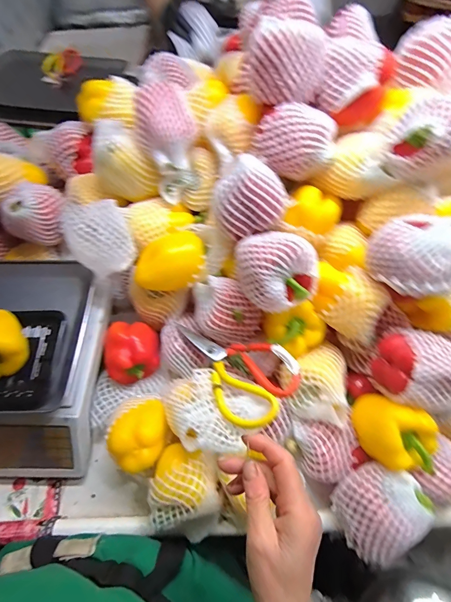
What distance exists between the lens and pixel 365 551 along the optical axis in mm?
379

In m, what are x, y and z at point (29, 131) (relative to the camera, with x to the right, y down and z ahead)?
(-0.446, -0.386, 0.739)

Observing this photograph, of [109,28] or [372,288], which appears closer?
[372,288]

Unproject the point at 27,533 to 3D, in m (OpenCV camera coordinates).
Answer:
(-0.255, 0.299, 0.418)

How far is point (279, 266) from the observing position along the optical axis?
15.72 inches

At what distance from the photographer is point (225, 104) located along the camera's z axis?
47.9cm

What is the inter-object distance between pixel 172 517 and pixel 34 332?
0.309 m

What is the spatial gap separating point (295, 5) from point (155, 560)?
83.4cm

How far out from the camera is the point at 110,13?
1.189m

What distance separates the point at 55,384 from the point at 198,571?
0.292 m

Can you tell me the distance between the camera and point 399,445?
0.385 meters

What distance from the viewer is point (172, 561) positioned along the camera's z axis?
0.379 metres

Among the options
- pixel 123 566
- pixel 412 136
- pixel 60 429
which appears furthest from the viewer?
pixel 60 429

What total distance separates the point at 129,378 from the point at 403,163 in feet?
1.630

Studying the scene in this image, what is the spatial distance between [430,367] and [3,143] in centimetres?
93.3

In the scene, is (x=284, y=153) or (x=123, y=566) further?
(x=284, y=153)

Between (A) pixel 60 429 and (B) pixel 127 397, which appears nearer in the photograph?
(A) pixel 60 429

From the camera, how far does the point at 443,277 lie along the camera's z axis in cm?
37.0

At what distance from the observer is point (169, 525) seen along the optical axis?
15.63 inches

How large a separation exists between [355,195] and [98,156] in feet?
1.275

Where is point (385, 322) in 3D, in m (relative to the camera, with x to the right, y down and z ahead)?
(0.226, 0.030, 0.457)

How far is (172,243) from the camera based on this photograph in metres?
0.480

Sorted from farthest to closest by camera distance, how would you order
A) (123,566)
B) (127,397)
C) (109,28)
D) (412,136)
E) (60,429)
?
1. (109,28)
2. (127,397)
3. (60,429)
4. (412,136)
5. (123,566)
